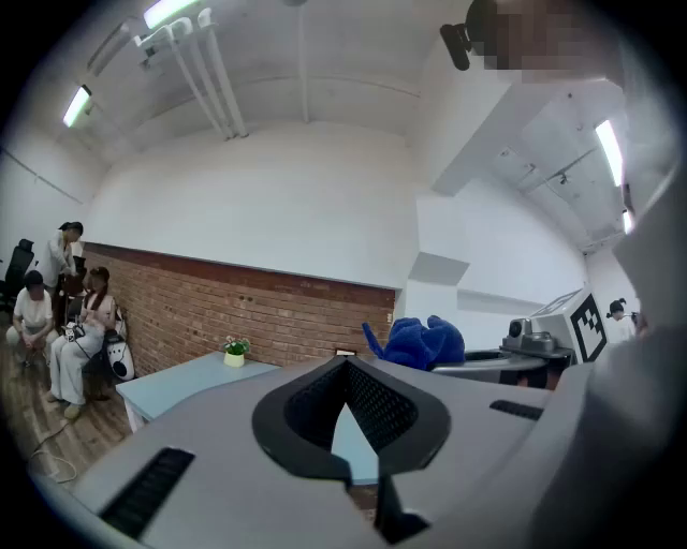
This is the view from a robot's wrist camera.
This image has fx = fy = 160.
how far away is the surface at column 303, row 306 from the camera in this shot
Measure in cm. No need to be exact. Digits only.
113
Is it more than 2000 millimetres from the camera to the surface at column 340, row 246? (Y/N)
N.
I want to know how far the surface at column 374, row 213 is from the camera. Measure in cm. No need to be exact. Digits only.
114
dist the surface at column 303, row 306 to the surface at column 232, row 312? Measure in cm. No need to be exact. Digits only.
55
